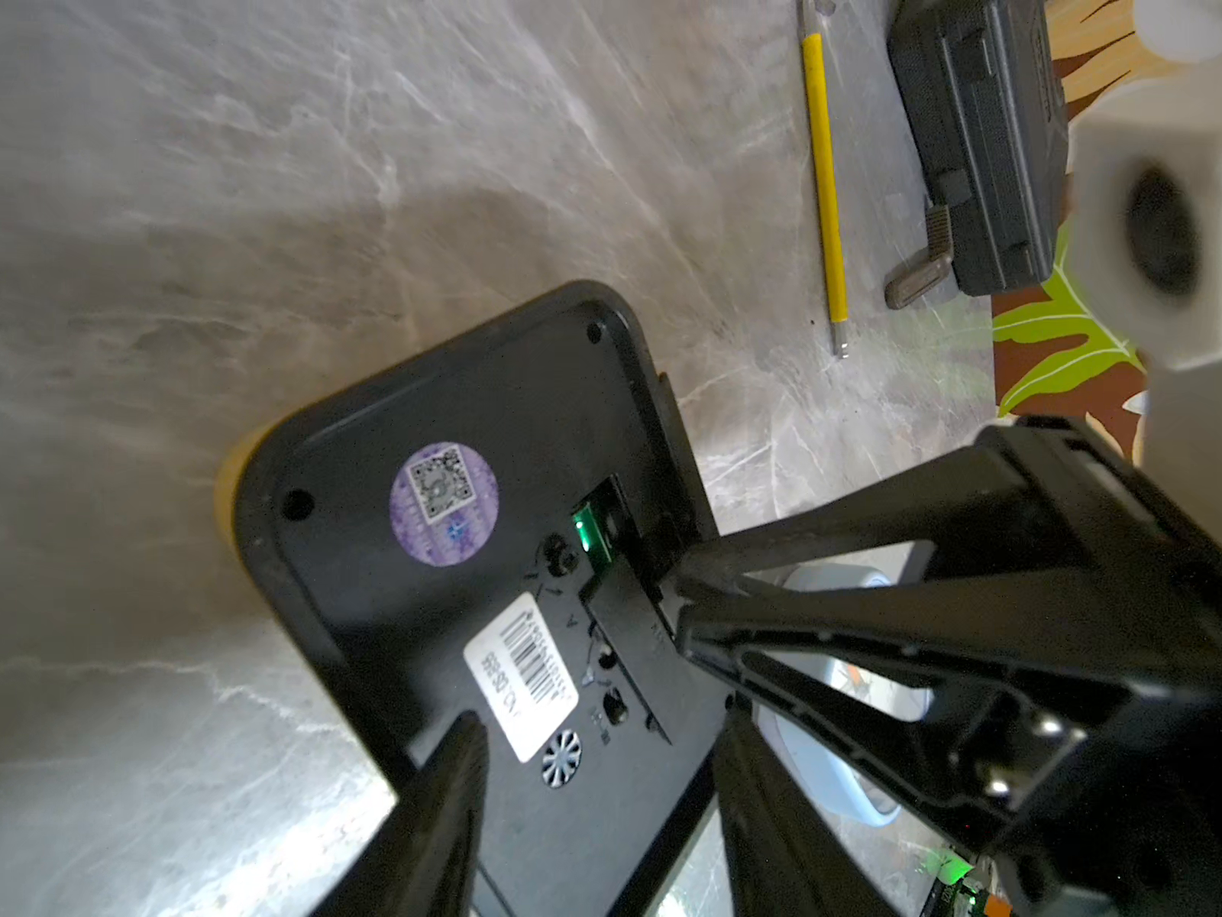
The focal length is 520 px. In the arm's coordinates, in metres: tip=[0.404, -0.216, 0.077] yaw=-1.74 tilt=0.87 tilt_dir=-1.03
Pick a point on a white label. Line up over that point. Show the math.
White label: pixel (514, 660)
Going straight down, the gripper lands at: (520, 700)
Error right in the picture ≈ -0.003 m
Error up in the picture ≈ 0.009 m
Picture right, in the arm's axes = (cos(yaw), sin(yaw)) = (cos(-1.74), sin(-1.74)) = (-0.168, -0.986)
Picture up, in the arm's axes = (-sin(yaw), cos(yaw)) = (0.986, -0.168)
Move = error right × picture right + error up × picture up = -0.003 × (-0.168, -0.986) + 0.009 × (0.986, -0.168) = (0.009, 0.001) m
New position = tip + move = (0.404, -0.216) + (0.009, 0.001) = (0.413, -0.215) m
Distance to move = √(0.009² + 0.001²) = 0.009 m
Lined up to begin with (within 0.02 m)? 0.009 < 0.02, so yes
